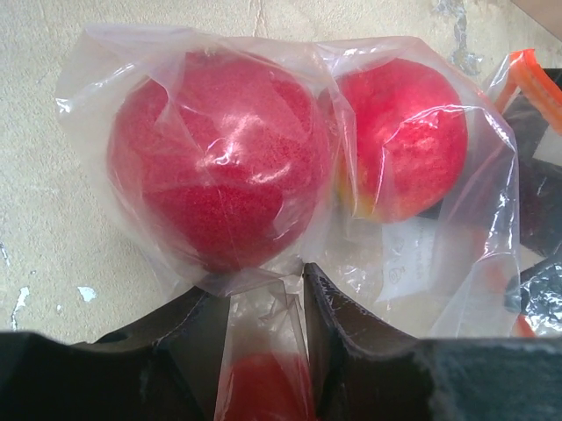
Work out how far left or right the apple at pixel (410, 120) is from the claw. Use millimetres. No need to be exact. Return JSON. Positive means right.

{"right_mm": 59}

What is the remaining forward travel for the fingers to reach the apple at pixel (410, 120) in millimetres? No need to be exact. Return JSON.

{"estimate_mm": 40}

